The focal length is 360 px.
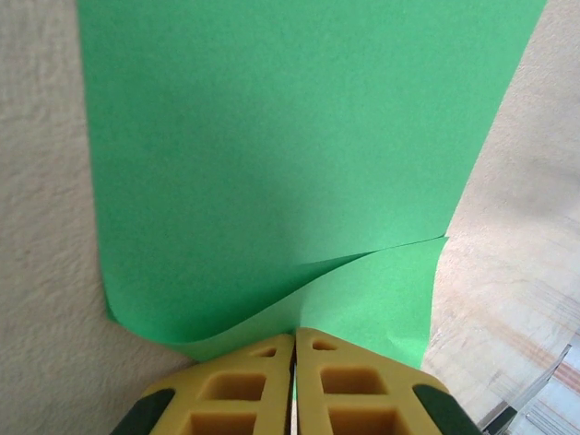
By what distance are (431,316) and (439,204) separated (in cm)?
5.0

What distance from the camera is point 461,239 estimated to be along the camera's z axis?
5.05 inches

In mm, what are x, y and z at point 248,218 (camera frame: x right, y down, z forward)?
(-8, 0, 67)

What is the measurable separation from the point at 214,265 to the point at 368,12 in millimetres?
52

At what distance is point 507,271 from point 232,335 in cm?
16.0

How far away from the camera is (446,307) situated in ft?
0.50

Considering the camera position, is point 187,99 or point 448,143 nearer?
point 187,99

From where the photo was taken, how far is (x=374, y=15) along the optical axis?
62mm

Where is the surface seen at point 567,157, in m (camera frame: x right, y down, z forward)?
(0.121, -0.026, 0.156)

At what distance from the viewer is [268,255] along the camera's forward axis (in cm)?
7.4

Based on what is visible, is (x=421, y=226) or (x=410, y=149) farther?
(x=421, y=226)

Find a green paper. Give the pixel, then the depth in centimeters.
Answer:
[272,225], 7.1 centimeters

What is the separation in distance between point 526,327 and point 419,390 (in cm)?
27.9

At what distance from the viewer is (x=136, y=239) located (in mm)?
55

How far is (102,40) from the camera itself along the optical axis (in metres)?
0.04

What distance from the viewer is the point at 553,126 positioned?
132 millimetres

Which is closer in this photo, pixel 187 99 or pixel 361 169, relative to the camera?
pixel 187 99

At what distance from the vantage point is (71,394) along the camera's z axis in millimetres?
61
